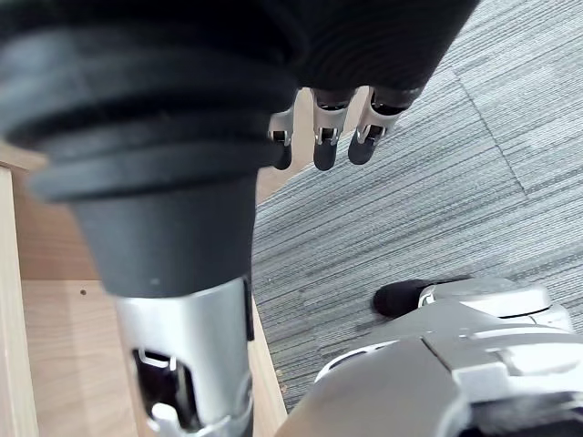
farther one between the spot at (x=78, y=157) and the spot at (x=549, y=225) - the spot at (x=549, y=225)
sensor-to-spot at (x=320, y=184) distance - 26.5 inches
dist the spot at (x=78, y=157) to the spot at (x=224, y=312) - 1.7 inches
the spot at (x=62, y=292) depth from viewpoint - 17.4 inches
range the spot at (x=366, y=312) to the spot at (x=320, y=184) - 12.3 inches
